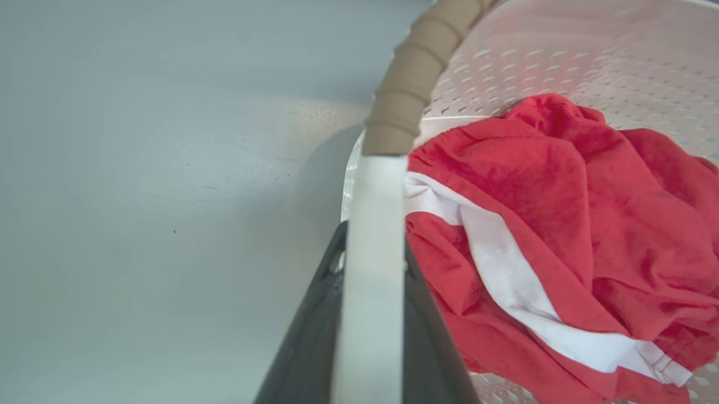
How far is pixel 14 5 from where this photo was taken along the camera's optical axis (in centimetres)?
21.2

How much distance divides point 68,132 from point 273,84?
13.8cm

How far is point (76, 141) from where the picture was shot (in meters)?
0.22

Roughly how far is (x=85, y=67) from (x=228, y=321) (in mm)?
197

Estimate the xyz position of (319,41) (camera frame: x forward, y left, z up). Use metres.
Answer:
(0.249, 0.029, 0.117)

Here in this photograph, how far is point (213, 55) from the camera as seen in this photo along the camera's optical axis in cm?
24.0

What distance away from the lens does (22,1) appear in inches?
8.38

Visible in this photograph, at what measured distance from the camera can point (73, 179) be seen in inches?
8.53

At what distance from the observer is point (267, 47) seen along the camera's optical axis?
245mm

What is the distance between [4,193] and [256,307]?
0.18 m

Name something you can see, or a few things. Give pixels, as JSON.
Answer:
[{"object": "white side handle", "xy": [371, 185]}]

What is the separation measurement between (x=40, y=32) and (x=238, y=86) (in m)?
0.13

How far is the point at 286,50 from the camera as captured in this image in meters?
0.25

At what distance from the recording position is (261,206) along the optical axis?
0.771 ft

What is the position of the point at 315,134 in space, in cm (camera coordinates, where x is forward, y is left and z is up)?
(23.9, 3.1, 4.8)
